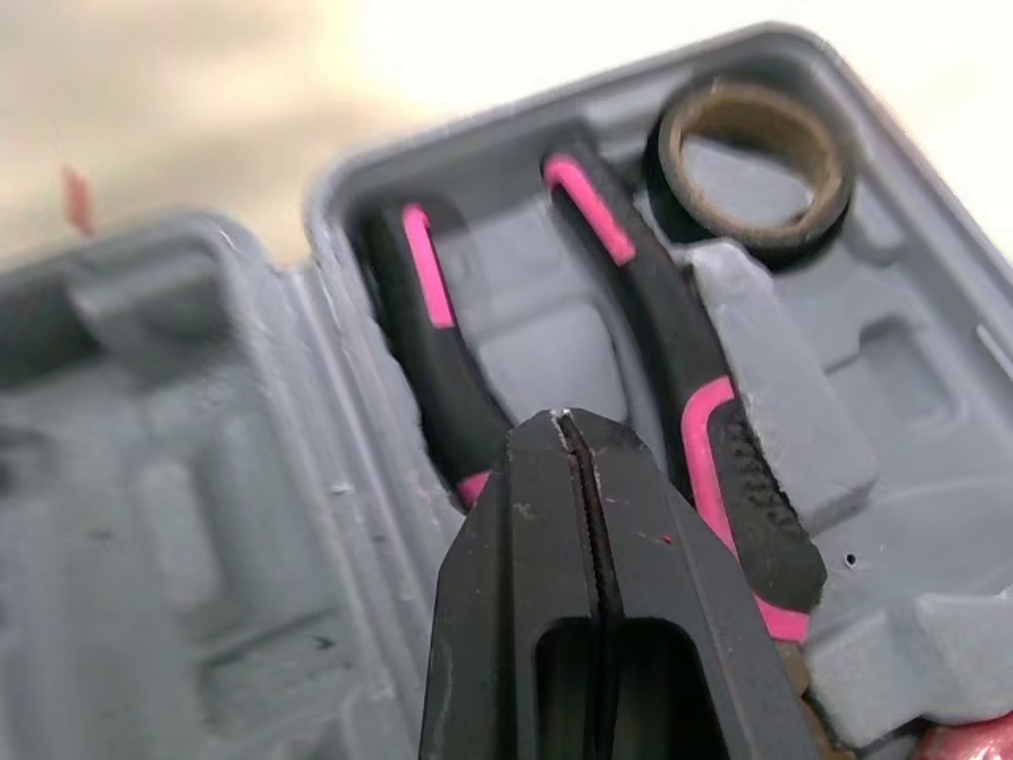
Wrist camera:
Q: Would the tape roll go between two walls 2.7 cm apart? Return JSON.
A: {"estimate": false}
